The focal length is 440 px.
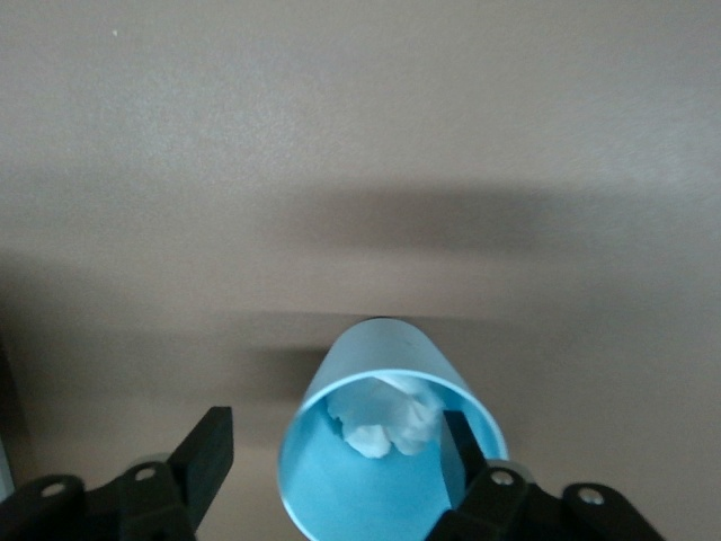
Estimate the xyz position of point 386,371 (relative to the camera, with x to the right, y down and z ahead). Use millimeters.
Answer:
(8, 32, 145)

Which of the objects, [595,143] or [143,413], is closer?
[595,143]

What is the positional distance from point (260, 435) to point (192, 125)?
158 millimetres

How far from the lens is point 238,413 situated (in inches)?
8.97

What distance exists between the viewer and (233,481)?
9.35 inches

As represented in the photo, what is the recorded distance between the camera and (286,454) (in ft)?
0.515

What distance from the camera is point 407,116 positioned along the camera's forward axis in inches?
7.65

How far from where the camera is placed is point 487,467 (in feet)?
0.381

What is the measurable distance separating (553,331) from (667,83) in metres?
0.122

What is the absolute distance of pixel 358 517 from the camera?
0.565ft

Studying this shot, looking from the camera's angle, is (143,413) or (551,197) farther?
(143,413)

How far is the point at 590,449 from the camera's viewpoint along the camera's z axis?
0.764 ft

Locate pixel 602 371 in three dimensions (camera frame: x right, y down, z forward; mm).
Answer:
(122, 49, 222)

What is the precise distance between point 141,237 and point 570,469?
253mm

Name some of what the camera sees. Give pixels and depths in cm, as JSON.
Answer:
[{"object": "cup", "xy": [338, 485], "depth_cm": 18.3}]

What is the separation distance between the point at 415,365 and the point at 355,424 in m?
0.059

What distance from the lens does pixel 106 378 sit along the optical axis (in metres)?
0.223
